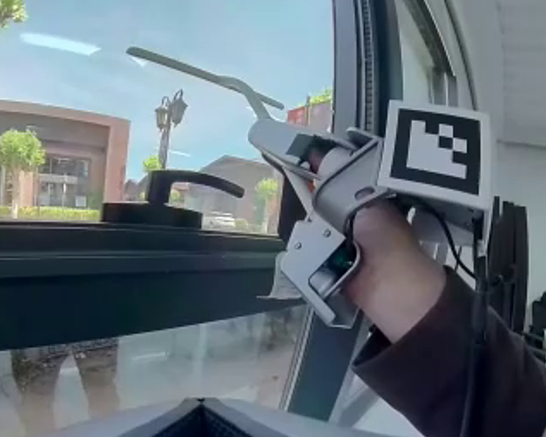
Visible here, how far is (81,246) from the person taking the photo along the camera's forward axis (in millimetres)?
184

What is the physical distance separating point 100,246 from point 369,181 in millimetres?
218

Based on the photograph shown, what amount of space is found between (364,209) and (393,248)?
3.2 centimetres

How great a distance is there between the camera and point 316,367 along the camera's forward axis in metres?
0.578

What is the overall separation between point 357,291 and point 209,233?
182 mm

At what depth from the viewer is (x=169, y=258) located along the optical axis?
0.776 ft

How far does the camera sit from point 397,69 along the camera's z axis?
577 millimetres

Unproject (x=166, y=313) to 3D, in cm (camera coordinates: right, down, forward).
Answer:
(-10.8, 9.8, 23.9)

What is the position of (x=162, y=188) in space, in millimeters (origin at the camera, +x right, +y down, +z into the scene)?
(-117, -36, 268)

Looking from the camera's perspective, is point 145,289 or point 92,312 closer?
point 92,312

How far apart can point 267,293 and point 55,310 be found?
269 millimetres

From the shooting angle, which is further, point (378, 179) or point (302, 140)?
point (302, 140)

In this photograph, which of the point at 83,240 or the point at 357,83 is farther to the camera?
the point at 357,83

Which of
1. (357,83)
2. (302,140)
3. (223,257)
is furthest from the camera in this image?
(357,83)

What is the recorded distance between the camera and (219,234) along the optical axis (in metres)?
0.308

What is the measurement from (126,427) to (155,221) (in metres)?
0.225

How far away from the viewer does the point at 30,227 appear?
153 millimetres

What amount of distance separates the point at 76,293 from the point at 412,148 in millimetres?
268

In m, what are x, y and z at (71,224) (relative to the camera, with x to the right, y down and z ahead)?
(-0.175, -0.002, 0.186)

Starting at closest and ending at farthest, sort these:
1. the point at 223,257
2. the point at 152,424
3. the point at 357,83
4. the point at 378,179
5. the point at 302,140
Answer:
the point at 152,424 < the point at 378,179 < the point at 302,140 < the point at 223,257 < the point at 357,83

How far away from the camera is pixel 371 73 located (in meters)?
0.548

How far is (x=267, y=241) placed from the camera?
370mm

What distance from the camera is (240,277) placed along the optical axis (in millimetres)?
316
